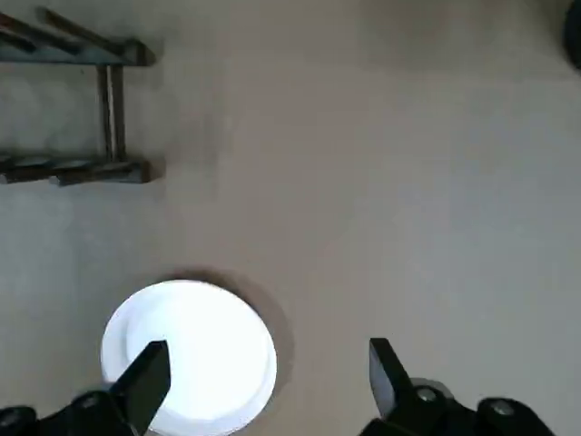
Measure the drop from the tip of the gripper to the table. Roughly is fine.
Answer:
20 centimeters
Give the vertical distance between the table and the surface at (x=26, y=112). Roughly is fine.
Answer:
0 centimeters
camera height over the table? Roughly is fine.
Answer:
34 centimeters
